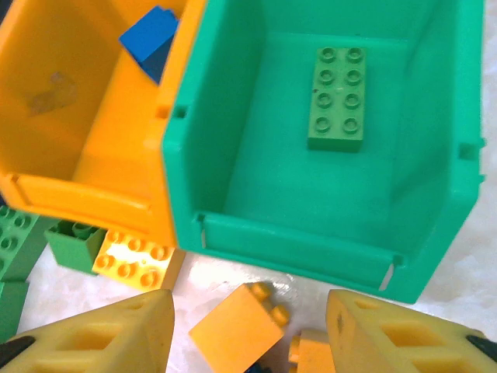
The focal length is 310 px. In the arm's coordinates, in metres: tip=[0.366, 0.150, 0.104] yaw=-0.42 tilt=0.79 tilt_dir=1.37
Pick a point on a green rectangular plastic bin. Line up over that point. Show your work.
Green rectangular plastic bin: pixel (311, 241)
Spot straight below the gripper: (283, 297)
Error right in the image ≈ 0.018 m
Error up in the image ≈ 0.026 m
Image right, in the arm's axes = (cos(yaw), sin(yaw)) = (cos(-0.42), sin(-0.42)) = (0.913, -0.408)
Image up, in the arm's axes = (-sin(yaw), cos(yaw)) = (0.408, 0.913)
Move = error right · image right + error up · image up = 0.018 · (0.913, -0.408) + 0.026 · (0.408, 0.913) = (0.027, 0.016) m
Target = tip + move = (0.366, 0.150) + (0.027, 0.016) = (0.393, 0.166) m
Distance to move = √(0.027² + 0.016²) = 0.031 m
Lined up before moving (within 0.02 m)? 0.031 ≥ 0.02, so no
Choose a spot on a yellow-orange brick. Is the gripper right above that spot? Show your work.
Yellow-orange brick: pixel (237, 330)
Spot straight below the gripper: (283, 297)
Error right in the image ≈ -0.021 m
Error up in the image ≈ -0.015 m
Image right, in the arm's axes = (cos(yaw), sin(yaw)) = (cos(-0.42), sin(-0.42)) = (0.913, -0.408)
Image up, in the arm's axes = (-sin(yaw), cos(yaw)) = (0.408, 0.913)
Move = error right · image right + error up · image up = -0.021 · (0.913, -0.408) + (-0.015) · (0.408, 0.913) = (-0.025, -0.005) m
Target = tip + move = (0.366, 0.150) + (-0.025, -0.005) = (0.341, 0.145) m
Distance to move = √((-0.025)² + (-0.005)²) = 0.025 m
Lined up (within 0.02 m)? 0.025 ≥ 0.02, so no
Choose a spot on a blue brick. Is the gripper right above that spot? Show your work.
Blue brick: pixel (151, 39)
Spot straight below the gripper: (283, 297)
Error right in the image ≈ -0.079 m
Error up in the image ≈ 0.167 m
Image right, in the arm's axes = (cos(yaw), sin(yaw)) = (cos(-0.42), sin(-0.42)) = (0.913, -0.408)
Image up, in the arm's axes = (-sin(yaw), cos(yaw)) = (0.408, 0.913)
Move = error right · image right + error up · image up = -0.079 · (0.913, -0.408) + 0.167 · (0.408, 0.913) = (-0.004, 0.185) m
Target = tip + move = (0.366, 0.150) + (-0.004, 0.185) = (0.362, 0.335) m
Distance to move = √((-0.004)² + 0.185²) = 0.185 m
Lined up (within 0.02 m)? 0.185 ≥ 0.02, so no
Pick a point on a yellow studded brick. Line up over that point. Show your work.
Yellow studded brick: pixel (136, 260)
Spot straight below the gripper: (283, 297)
Error right in the image ≈ -0.085 m
Error up in the image ≈ 0.021 m
Image right, in the arm's axes = (cos(yaw), sin(yaw)) = (cos(-0.42), sin(-0.42)) = (0.913, -0.408)
Image up, in the arm's axes = (-sin(yaw), cos(yaw)) = (0.408, 0.913)
Move = error right · image right + error up · image up = -0.085 · (0.913, -0.408) + 0.021 · (0.408, 0.913) = (-0.069, 0.054) m
Target = tip + move = (0.366, 0.150) + (-0.069, 0.054) = (0.297, 0.204) m
Distance to move = √((-0.069)² + 0.054²) = 0.088 m
Lined up before moving (within 0.02 m)? 0.088 ≥ 0.02, so no
